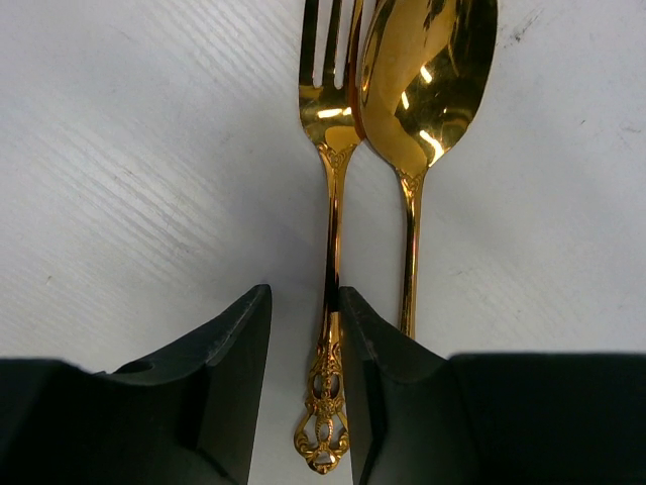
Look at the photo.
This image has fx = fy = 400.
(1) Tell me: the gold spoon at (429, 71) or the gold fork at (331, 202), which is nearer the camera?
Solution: Should be the gold spoon.
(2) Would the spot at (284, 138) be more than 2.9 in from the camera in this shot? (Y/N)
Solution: Y
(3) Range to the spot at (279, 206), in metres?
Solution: The depth is 0.141 m.
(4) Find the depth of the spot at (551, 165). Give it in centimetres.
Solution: 14.9 cm.
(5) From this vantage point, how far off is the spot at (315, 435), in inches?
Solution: Looks like 6.8 in.
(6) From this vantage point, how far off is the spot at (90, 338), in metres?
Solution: Estimated at 0.147 m.
